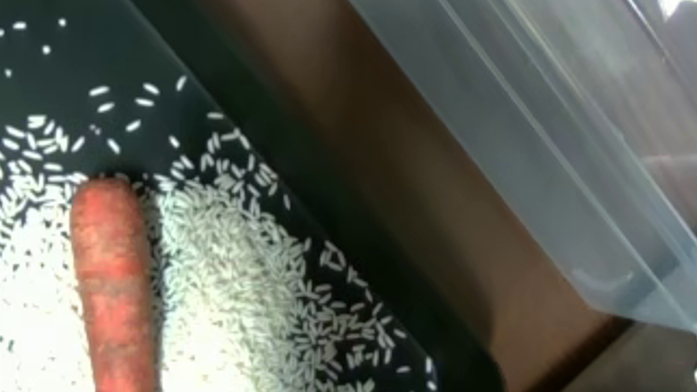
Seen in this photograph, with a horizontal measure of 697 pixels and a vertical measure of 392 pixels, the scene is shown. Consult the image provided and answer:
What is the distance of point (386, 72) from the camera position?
31.3cm

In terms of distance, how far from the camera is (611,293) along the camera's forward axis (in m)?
0.313

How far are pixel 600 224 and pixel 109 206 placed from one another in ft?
0.598

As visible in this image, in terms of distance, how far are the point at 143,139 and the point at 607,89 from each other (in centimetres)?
21.7

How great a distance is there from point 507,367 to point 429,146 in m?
0.106

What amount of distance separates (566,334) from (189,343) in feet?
0.575

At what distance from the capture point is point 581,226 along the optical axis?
28.9 centimetres

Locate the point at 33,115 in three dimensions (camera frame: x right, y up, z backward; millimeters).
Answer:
(-121, 31, -260)

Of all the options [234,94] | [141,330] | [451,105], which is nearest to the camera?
[141,330]

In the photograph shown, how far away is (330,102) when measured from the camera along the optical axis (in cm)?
30.4

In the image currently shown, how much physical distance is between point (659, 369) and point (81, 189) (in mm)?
280

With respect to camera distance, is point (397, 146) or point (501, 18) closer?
point (501, 18)

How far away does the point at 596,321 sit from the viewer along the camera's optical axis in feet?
1.122

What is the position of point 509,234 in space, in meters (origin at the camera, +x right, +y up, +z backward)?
(0.072, -0.018, -0.330)

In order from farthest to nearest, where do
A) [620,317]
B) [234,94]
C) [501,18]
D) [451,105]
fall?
[620,317]
[451,105]
[234,94]
[501,18]

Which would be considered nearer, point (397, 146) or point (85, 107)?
point (85, 107)

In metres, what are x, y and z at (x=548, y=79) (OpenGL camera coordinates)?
(0.061, 0.036, -0.230)

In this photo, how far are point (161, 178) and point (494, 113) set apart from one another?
5.20 inches

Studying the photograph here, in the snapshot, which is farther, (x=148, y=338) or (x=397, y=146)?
(x=397, y=146)

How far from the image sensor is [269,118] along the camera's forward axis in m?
0.278

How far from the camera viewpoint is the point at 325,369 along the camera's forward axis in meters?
0.294

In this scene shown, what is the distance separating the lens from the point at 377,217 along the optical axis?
0.947 ft

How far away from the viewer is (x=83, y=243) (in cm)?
24.4
